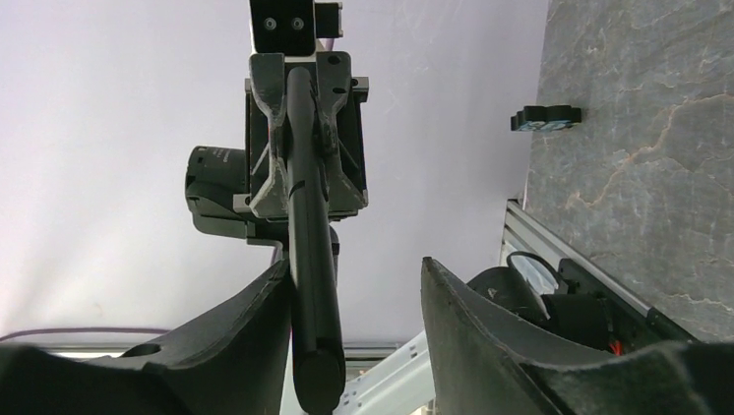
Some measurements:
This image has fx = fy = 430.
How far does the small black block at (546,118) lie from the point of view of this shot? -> 49.2 centimeters or so.
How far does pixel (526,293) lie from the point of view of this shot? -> 41.0 centimeters or so.
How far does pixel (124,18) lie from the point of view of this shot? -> 61.1 centimeters or so.
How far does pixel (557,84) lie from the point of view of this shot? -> 55.8 centimeters or so.
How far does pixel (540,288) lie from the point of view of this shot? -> 53.5 centimeters or so.
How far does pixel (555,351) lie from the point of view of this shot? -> 7.0 centimeters or so.
